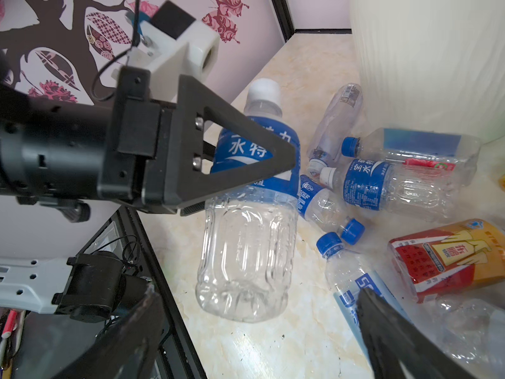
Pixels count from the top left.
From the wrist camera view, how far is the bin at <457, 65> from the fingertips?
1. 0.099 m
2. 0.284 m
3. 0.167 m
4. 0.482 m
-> 2. 0.284 m
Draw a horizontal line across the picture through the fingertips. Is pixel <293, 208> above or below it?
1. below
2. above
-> 2. above
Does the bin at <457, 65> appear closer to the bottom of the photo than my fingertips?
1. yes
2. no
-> 2. no
